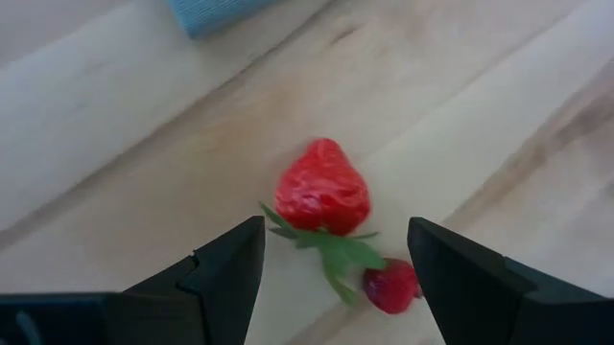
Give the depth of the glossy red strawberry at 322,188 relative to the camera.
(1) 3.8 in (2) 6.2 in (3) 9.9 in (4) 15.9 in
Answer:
1
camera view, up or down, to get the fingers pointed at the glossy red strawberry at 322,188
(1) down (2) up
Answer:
2
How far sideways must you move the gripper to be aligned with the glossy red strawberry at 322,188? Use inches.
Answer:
Left 0.2 in
